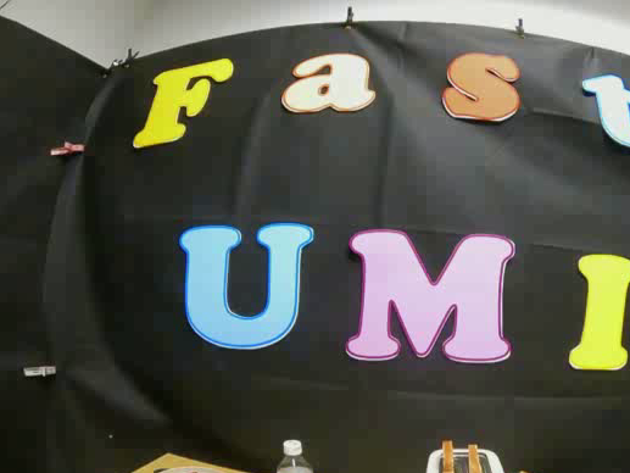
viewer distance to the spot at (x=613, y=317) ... 70.6 centimeters
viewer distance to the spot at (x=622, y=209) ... 75.8 centimeters
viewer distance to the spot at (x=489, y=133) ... 86.9 centimeters
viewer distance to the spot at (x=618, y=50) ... 85.9 centimeters
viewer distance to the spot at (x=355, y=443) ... 76.3 centimeters
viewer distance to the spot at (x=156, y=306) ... 95.7 centimeters
